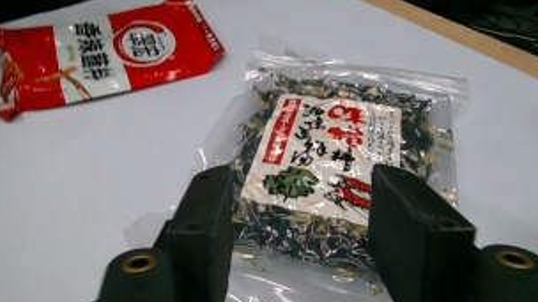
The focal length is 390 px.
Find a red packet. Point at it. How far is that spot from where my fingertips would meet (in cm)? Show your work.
Where the fingertips would meet: pixel (299, 190), depth ≈ 11.2 cm
Red packet: pixel (107, 50), depth ≈ 39.7 cm
Forward = object depth - fingertip depth = 39.7 - 11.2 = 28.5 cm
Right of the fingertips ≈ -17.6 cm
Down from the fingertips ≈ -12.9 cm
Distance = √(forward² + right² + down²) = √(28.5² + (-17.6)² + (-12.9)²) = 35.9 cm
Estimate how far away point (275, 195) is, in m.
0.248
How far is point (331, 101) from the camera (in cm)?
31.7
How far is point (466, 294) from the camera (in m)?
0.072
